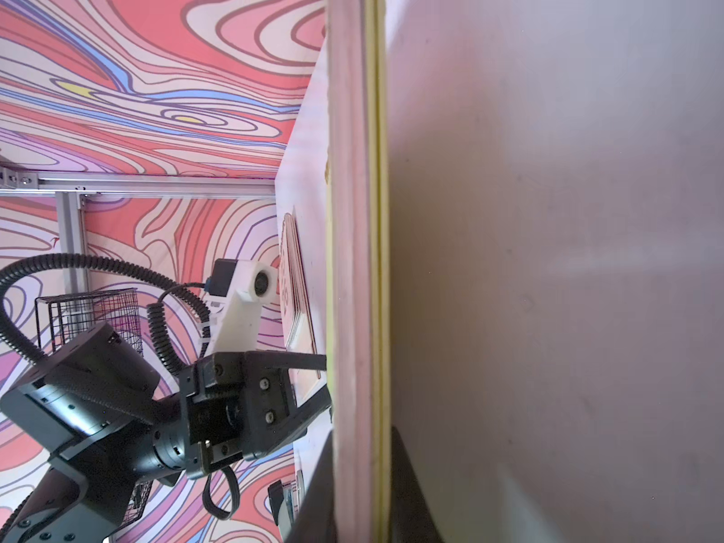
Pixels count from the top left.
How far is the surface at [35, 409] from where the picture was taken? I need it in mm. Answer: Around 213 mm.
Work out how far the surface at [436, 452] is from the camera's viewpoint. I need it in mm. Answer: Around 128 mm.
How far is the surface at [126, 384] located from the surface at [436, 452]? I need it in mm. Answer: Around 235 mm.
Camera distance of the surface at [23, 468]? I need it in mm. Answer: Around 575 mm.
